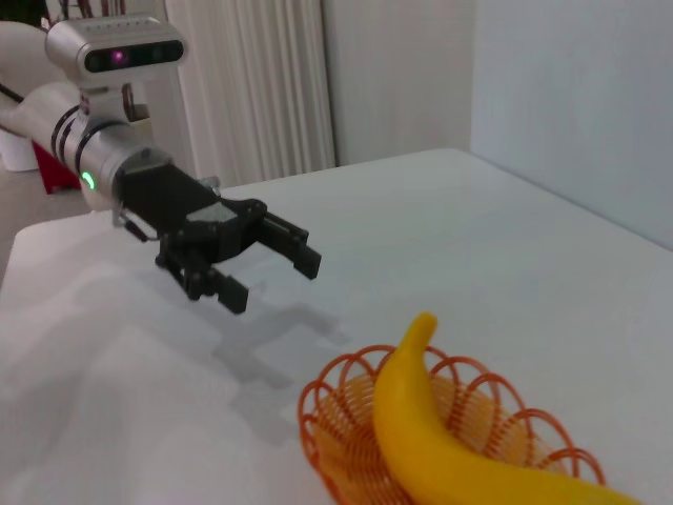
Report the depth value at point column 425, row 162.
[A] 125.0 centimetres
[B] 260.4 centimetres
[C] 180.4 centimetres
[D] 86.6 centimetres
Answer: D
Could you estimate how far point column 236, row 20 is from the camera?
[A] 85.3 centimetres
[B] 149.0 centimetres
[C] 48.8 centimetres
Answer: B
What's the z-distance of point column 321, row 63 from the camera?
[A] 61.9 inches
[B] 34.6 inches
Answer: A
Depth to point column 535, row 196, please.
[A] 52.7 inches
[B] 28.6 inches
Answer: B
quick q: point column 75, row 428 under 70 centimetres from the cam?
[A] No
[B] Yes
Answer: B
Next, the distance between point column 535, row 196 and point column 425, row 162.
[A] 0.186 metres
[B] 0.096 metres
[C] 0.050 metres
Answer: A
